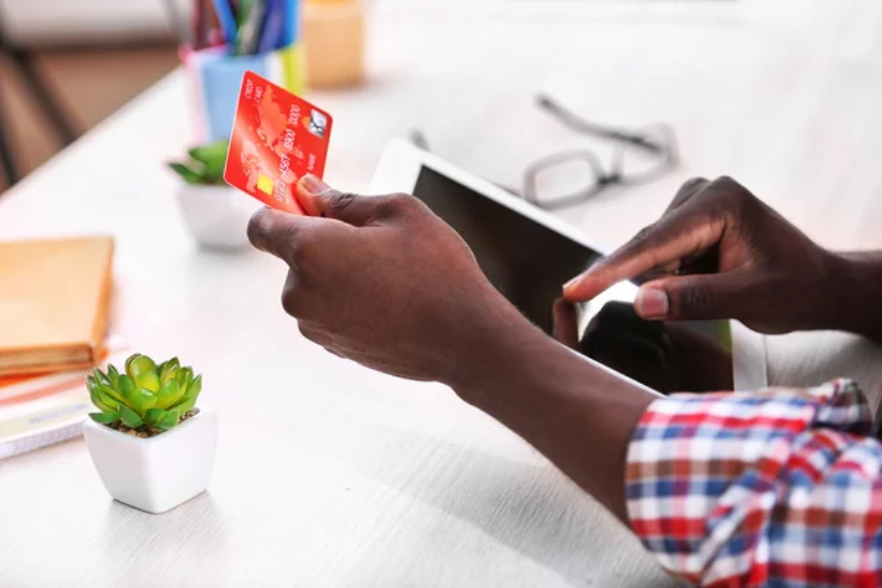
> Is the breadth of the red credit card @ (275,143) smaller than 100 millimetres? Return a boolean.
true
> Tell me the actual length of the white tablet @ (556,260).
I'd say 234 millimetres.
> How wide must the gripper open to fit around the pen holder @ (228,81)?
roughly 81 millimetres
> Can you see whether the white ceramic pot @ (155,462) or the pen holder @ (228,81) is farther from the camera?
My answer is the pen holder.
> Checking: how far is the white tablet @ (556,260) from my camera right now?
The white tablet @ (556,260) sits about 943 millimetres away.
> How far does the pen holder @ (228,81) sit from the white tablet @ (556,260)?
334 millimetres or so.
